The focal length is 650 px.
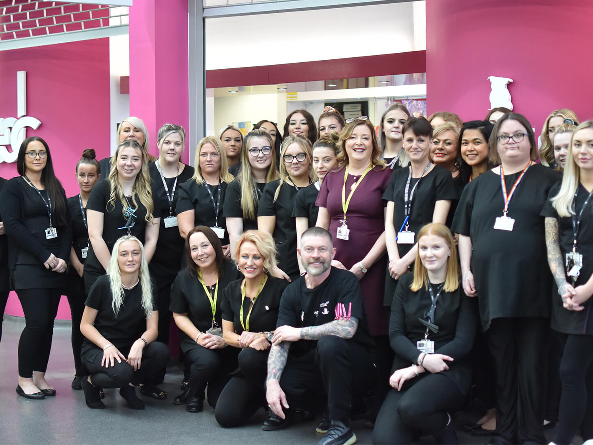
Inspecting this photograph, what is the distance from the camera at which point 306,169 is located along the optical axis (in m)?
4.00

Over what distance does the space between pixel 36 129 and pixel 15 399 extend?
11.1ft

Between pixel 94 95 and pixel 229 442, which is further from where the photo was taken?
pixel 94 95

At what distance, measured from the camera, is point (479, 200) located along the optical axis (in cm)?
310

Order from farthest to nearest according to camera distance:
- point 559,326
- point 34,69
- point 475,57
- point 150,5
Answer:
point 34,69 > point 150,5 > point 475,57 > point 559,326

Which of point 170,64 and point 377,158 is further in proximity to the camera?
point 170,64

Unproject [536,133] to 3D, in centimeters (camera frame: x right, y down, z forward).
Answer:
(148, -55, 403)

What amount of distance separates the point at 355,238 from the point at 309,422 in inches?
41.3

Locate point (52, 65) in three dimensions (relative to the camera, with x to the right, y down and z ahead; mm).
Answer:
(-2447, -1573, 6577)

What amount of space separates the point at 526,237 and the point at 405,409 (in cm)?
97

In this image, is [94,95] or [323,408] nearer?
[323,408]

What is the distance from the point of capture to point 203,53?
18.0ft

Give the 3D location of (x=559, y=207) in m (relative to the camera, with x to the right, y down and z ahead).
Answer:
(1.15, -0.06, 2.85)

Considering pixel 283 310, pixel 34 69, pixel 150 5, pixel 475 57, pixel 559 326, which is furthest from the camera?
pixel 34 69

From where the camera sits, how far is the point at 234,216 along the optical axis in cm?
414

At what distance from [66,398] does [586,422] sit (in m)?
3.00

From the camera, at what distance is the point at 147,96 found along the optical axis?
5.07 meters

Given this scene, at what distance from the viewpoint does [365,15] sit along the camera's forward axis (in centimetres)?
567

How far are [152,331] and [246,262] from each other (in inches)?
32.9

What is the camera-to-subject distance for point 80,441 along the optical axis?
3.30 meters

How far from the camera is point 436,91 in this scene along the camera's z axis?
453 cm

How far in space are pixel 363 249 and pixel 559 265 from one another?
3.59ft

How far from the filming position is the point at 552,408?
3435 millimetres
